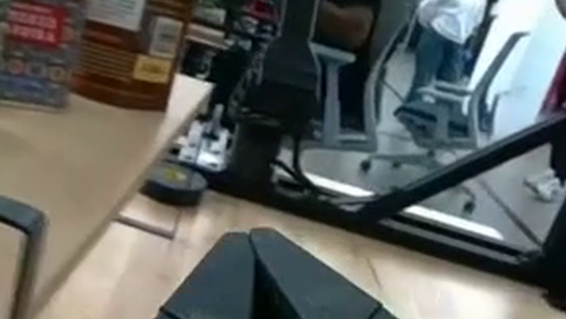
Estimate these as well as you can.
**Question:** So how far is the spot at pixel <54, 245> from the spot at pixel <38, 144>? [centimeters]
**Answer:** ~9.6 cm

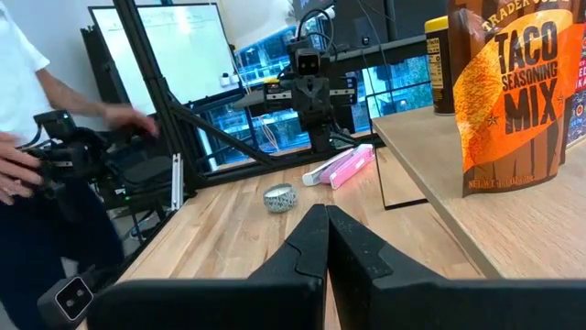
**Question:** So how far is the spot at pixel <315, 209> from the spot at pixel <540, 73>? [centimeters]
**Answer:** ~14.6 cm

